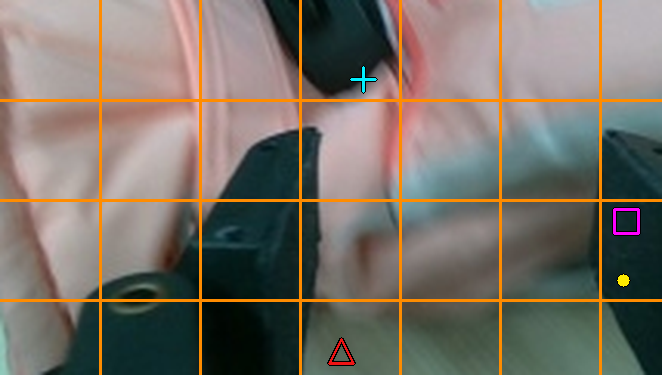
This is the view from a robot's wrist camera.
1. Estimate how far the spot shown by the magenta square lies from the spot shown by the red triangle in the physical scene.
11.3 cm
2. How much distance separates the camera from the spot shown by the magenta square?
8.6 cm
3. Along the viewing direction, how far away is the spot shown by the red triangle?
18.6 cm
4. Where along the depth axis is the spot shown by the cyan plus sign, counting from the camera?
15.4 cm
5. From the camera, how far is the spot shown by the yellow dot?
8.8 cm
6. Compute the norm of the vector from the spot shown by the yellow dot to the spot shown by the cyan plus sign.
8.2 cm
